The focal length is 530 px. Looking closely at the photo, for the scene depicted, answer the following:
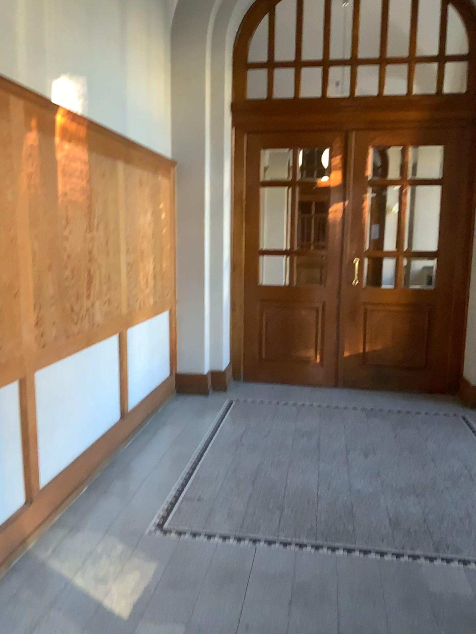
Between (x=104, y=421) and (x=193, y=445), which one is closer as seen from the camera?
(x=104, y=421)

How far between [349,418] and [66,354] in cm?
258

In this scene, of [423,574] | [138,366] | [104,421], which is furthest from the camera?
[138,366]

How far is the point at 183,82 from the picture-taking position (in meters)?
4.90

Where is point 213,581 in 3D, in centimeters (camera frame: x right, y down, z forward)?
(-11, 124, 240)

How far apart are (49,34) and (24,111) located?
553 millimetres

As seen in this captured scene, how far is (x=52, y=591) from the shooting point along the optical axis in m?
2.31

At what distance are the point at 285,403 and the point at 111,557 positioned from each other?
265cm

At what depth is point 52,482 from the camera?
2.91 m

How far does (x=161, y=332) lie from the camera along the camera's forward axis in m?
4.86

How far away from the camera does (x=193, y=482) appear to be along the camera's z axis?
11.1 feet

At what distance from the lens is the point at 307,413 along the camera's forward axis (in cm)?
470

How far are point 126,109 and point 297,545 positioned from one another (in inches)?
123

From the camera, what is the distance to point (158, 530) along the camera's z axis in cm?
283

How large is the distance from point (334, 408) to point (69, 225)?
9.70 ft

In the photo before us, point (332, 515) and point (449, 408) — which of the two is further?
point (449, 408)

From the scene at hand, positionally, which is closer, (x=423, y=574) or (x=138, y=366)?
(x=423, y=574)

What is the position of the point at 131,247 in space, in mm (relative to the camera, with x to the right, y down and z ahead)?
(-796, -471, 3982)

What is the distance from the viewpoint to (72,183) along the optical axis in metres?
2.98

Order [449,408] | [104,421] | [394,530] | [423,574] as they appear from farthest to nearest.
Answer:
[449,408]
[104,421]
[394,530]
[423,574]

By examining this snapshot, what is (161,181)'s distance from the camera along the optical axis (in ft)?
15.3

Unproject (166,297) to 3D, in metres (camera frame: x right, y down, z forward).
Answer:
(-0.66, -0.12, 4.94)

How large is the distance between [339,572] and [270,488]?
0.89 meters
